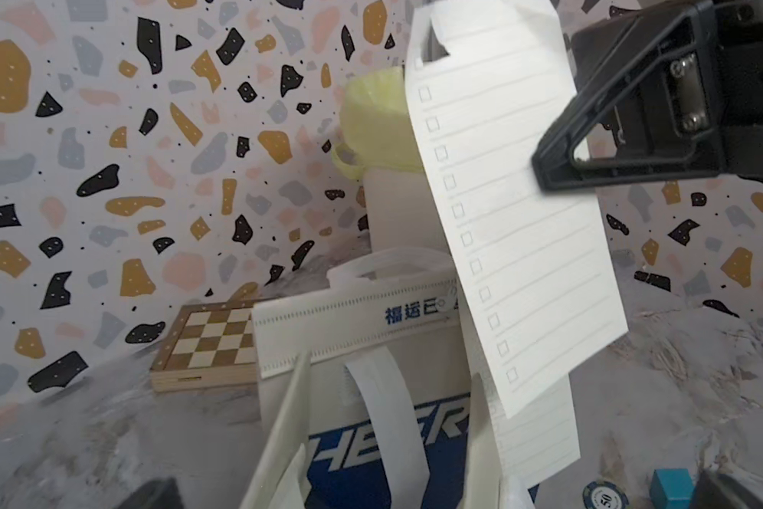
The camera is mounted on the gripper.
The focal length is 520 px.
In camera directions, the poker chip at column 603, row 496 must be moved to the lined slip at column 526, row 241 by 117mm left, 230mm up and 279mm back.
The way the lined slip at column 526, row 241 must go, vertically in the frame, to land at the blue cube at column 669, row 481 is down.
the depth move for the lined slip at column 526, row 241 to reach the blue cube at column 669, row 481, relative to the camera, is farther
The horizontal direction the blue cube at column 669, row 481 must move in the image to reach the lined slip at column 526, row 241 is left.
